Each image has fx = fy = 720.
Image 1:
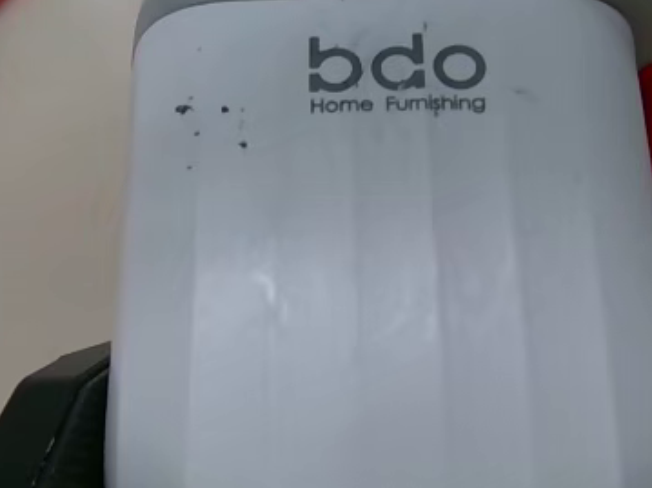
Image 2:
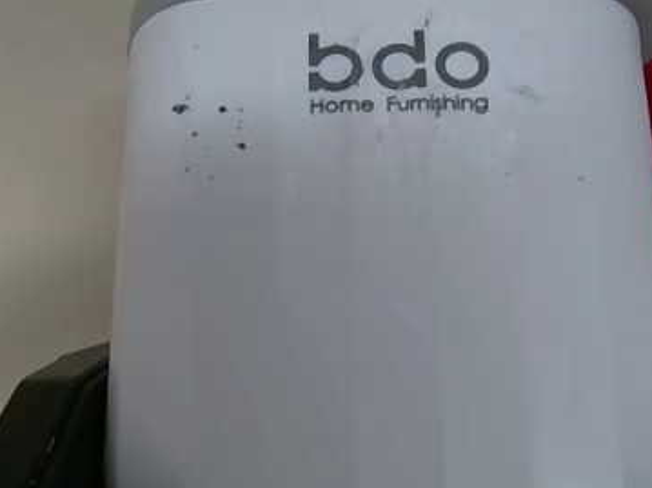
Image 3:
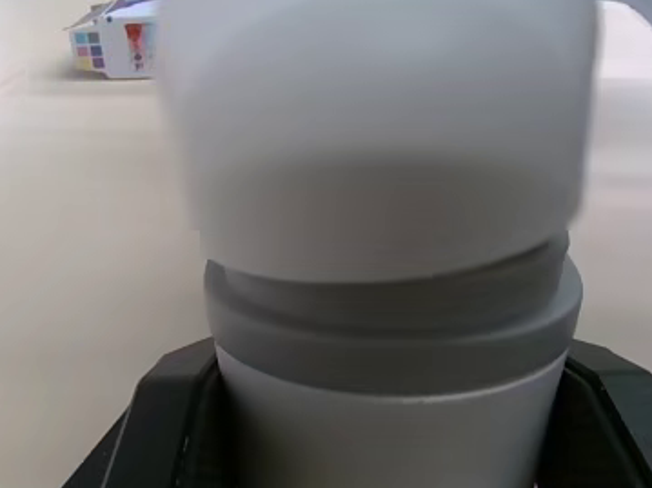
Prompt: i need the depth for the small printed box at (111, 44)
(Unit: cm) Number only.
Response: 39.6

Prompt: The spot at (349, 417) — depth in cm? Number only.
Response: 6.9

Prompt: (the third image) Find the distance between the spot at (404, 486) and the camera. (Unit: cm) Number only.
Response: 7.3

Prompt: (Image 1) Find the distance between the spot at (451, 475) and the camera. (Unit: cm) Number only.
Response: 6.3

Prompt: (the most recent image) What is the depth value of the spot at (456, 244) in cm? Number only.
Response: 6.2

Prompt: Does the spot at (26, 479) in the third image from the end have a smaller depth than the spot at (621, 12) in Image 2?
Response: Yes.

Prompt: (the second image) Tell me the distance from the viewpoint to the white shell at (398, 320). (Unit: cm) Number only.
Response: 6.8

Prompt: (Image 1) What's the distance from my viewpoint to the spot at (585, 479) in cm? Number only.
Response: 6.3

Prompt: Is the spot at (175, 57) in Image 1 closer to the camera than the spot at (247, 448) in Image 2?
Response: No.

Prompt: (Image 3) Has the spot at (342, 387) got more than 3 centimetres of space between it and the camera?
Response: Yes.

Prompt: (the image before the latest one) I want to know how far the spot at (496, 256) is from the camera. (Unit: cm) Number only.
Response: 7.0

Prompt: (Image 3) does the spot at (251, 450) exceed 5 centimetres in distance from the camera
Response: Yes.

